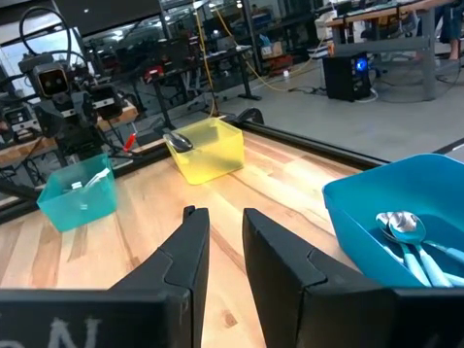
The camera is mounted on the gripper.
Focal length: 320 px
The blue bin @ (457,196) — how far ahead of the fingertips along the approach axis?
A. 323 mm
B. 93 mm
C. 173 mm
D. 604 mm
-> C.
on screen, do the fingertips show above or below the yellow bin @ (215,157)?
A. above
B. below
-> B.
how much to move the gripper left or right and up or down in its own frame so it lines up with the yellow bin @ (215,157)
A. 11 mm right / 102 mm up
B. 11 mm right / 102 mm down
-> B.
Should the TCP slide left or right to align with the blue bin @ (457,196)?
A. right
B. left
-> A.
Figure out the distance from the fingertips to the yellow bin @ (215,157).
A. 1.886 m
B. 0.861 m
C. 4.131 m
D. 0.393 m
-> D.
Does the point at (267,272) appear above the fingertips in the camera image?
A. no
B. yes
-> A.
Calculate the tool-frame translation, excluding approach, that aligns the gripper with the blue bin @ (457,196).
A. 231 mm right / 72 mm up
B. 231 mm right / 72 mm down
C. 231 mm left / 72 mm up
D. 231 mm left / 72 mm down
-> B.
